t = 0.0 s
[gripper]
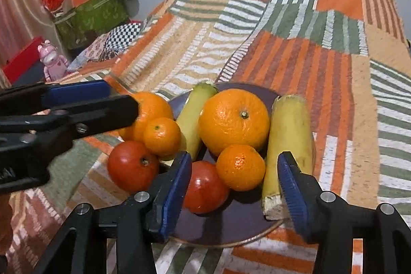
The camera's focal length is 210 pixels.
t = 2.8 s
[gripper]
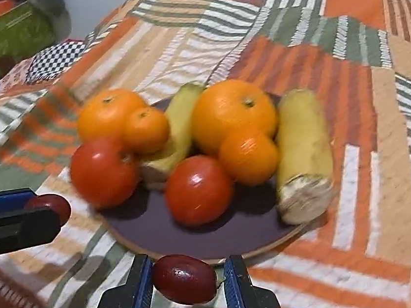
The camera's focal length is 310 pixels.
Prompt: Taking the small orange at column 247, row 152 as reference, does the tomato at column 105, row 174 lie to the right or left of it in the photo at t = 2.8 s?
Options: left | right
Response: left

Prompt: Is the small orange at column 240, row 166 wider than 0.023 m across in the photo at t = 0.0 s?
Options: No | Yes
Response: Yes

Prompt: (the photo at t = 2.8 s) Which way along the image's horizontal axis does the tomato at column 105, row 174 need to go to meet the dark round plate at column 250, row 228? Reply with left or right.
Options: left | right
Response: right

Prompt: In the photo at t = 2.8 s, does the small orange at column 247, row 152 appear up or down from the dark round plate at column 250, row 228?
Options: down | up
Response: up

